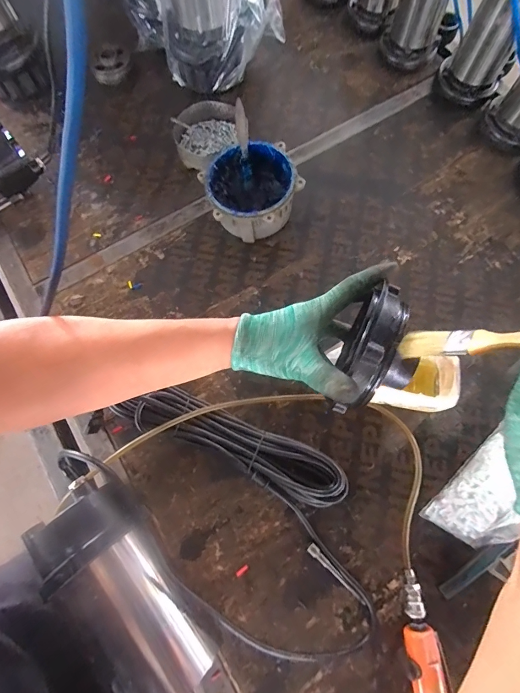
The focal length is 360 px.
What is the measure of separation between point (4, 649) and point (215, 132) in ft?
2.86

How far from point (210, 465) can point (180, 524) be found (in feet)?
0.29

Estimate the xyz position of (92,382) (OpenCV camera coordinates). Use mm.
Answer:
(-147, 32, 313)

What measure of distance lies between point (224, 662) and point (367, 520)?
0.26 meters

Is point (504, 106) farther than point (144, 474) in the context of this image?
Yes

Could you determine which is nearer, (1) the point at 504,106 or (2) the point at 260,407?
(2) the point at 260,407

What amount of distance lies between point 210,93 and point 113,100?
222mm

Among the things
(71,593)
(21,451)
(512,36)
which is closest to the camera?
(71,593)

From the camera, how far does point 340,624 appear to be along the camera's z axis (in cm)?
46.7

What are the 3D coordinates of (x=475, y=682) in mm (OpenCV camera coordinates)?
(119, 185, 198)

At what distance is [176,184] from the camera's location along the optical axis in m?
0.69

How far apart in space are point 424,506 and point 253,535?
24.4 cm

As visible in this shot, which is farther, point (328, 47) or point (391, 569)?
point (328, 47)

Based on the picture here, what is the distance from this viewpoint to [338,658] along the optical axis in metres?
0.46

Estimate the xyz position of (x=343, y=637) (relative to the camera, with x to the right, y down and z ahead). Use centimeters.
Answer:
(10.7, 37.5, 46.1)

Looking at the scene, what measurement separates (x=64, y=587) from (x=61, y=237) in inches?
14.08

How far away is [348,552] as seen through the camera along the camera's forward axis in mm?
493

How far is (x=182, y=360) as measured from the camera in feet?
1.12

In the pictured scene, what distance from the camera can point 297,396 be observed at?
1.824ft

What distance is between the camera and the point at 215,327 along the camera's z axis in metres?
0.34

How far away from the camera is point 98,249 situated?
65.0 cm

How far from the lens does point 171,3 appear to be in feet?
2.13

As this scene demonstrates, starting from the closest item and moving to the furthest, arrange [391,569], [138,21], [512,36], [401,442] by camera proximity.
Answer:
[391,569]
[401,442]
[512,36]
[138,21]
